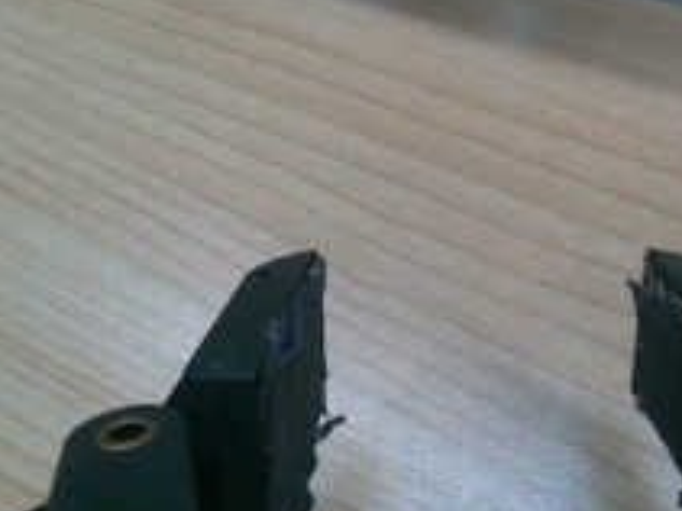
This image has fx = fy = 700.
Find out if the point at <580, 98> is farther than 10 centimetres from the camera Yep.
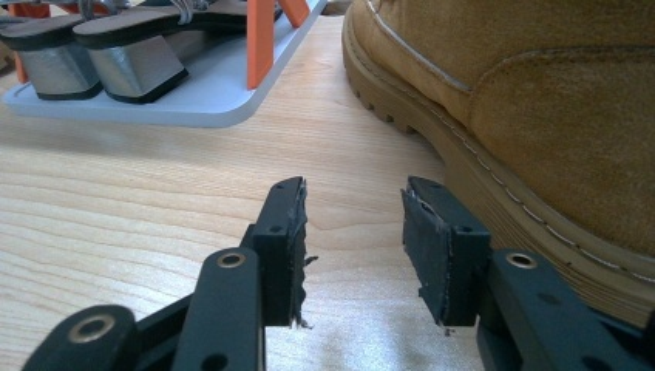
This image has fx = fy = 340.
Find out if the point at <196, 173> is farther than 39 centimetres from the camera Nope.
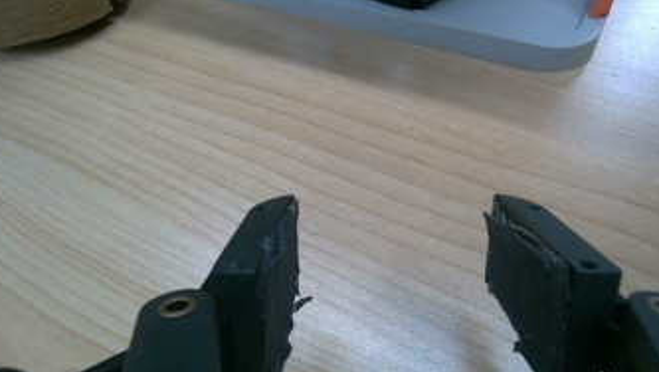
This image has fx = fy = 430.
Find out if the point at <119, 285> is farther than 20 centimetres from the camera Nope.
